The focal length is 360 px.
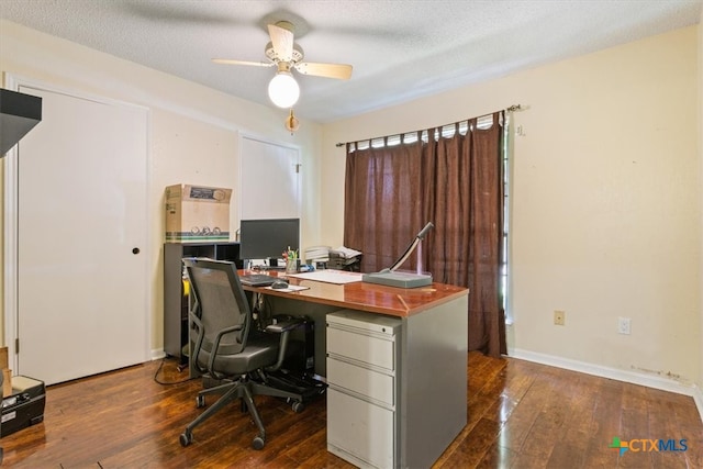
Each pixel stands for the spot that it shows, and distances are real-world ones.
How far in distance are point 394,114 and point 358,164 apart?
0.68 meters

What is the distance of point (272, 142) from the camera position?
4.05m

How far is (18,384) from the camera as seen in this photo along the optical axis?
210 centimetres

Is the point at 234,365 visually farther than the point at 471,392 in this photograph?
No

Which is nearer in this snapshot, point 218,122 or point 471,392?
point 471,392

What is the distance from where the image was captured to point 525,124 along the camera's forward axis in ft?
10.0

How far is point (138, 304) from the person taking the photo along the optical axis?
301 cm

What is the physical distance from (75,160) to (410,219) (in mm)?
2883

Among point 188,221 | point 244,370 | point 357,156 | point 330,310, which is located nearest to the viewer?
point 244,370

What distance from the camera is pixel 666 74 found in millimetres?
2488

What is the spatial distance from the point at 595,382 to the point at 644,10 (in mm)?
2499

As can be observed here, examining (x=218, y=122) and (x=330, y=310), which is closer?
(x=330, y=310)

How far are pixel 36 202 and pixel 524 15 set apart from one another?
3485 millimetres

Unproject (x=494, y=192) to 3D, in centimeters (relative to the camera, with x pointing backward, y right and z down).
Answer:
(-311, 126, -37)

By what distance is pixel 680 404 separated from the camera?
7.39 feet

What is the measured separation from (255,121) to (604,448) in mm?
3890

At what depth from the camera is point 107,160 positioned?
110 inches

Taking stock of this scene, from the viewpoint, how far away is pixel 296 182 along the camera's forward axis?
4352 mm

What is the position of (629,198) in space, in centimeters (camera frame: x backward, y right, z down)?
(-261, 204, -27)

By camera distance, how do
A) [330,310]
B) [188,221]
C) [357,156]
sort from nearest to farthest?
1. [330,310]
2. [188,221]
3. [357,156]

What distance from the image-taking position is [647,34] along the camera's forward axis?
2492 millimetres

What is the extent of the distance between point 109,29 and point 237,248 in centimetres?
191

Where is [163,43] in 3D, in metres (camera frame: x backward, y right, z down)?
(-2.63, -1.40, -1.42)
